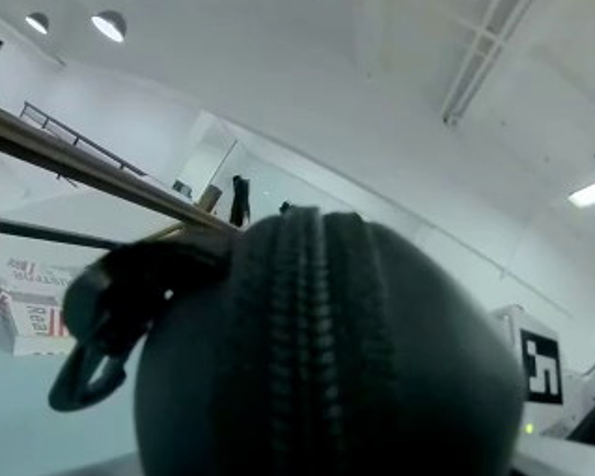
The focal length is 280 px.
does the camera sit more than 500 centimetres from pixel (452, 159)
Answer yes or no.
No.

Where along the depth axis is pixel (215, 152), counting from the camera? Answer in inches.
The depth is 220.9 inches.

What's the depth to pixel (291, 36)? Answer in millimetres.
It's roughly 3821 millimetres from the lens.

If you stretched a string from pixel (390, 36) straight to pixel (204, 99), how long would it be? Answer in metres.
Roughly 2.700 metres in a straight line.

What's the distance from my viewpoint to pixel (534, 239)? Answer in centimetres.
Maybe 284.3 centimetres.

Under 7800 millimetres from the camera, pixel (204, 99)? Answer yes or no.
Yes.

